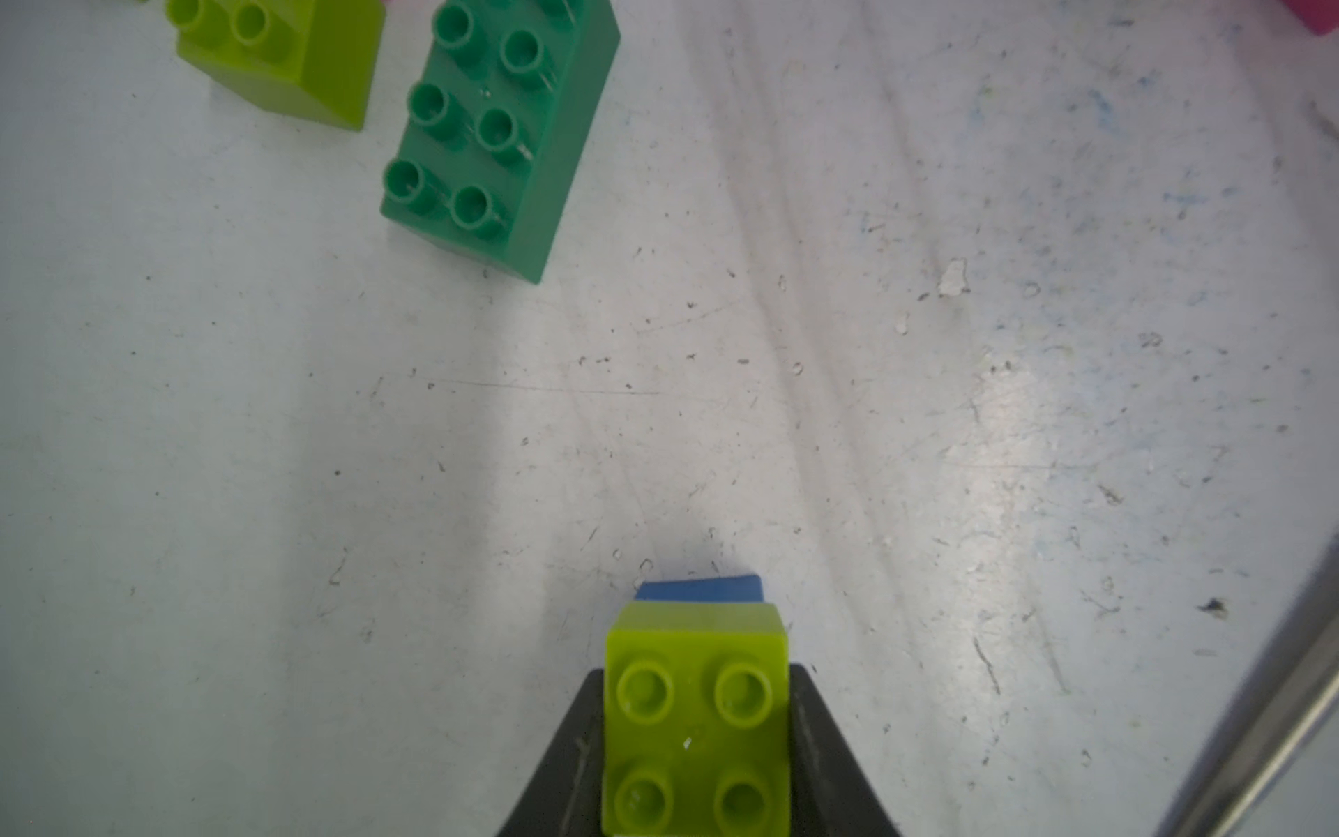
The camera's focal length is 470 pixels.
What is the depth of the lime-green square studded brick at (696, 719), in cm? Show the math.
Physical span ≈ 2.9 cm
Edge pixels: (605, 717), (788, 721)
Apparent span = √((788 - 605)² + (721 - 717)²) = 183 px
Depth = focal length × physical span / apparent span = 470 × 2.9 / 183 = 7.4 cm
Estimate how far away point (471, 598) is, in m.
0.116
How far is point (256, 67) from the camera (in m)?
0.102
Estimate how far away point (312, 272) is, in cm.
11.6
